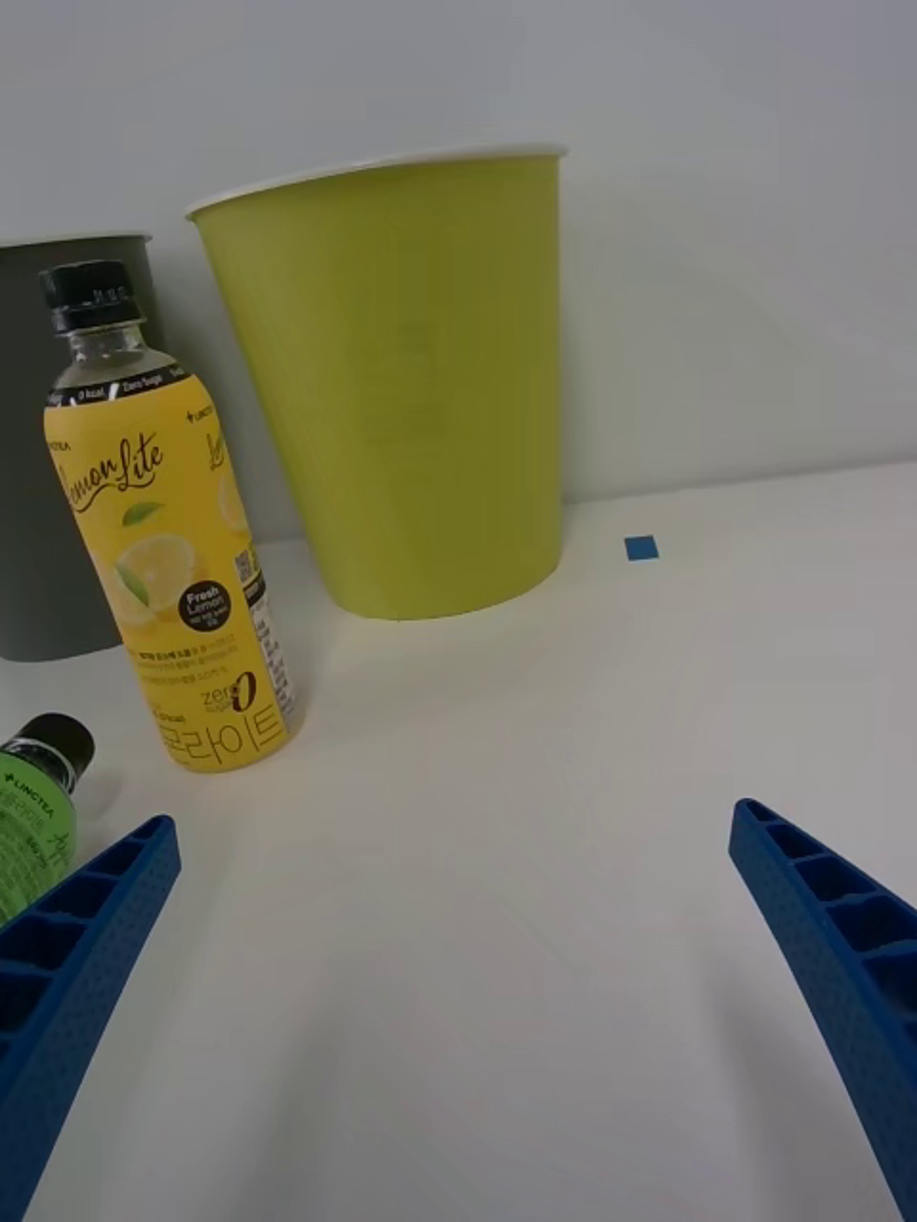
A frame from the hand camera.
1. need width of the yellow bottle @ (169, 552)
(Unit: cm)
6.1
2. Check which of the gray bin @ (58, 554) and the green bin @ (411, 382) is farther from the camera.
gray bin
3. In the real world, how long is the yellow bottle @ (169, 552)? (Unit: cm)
20.4
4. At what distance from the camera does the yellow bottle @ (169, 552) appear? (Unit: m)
0.285
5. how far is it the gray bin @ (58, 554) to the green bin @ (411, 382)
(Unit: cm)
23.1
